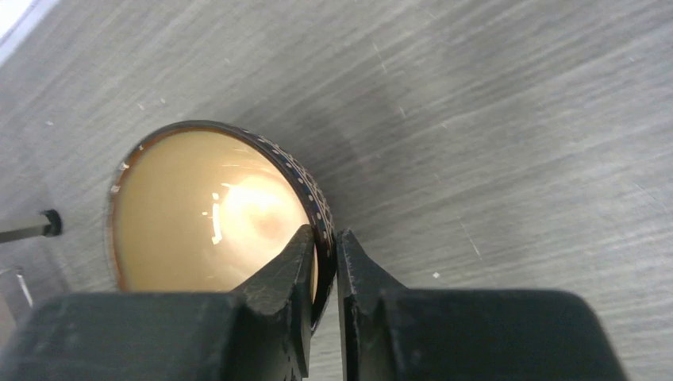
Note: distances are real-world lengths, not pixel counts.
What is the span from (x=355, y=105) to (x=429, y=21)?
4.9 centimetres

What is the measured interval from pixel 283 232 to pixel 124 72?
0.165m

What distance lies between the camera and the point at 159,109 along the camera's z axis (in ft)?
0.730

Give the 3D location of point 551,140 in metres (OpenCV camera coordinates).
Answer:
(0.089, -0.022, 0.138)

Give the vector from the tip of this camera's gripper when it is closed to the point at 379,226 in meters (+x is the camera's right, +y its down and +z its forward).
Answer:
(0.027, -0.002, 0.022)

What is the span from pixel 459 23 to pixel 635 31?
0.201 ft

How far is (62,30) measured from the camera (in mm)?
253

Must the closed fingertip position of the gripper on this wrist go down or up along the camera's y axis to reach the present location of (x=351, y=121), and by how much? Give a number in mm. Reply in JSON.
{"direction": "up", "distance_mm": 55}

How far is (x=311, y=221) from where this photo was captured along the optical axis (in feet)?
0.405

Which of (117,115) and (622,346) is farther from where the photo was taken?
(117,115)

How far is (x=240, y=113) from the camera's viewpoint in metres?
0.197

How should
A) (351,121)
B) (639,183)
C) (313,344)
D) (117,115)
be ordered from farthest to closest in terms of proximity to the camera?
(117,115) → (313,344) → (351,121) → (639,183)

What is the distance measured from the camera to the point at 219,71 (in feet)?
0.654

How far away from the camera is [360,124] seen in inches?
6.67

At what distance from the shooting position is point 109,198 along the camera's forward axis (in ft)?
0.505

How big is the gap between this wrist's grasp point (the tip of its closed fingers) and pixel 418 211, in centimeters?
4.7

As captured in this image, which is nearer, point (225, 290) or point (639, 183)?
point (639, 183)

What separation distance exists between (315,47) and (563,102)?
11.4 cm

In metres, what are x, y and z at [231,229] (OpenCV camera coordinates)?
(-0.054, 0.019, 0.184)

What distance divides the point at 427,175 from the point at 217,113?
0.127 meters

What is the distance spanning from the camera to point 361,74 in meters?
0.166

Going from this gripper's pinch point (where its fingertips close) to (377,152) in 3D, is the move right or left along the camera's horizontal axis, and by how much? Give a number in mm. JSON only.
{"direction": "right", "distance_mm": 25}

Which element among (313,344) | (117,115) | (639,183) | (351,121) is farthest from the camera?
(117,115)

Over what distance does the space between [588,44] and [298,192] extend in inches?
4.86

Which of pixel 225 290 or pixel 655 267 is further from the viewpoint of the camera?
pixel 225 290

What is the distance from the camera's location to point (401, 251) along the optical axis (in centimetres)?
16.9

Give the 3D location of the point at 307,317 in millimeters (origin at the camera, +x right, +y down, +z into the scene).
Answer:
(-7, 33, 91)
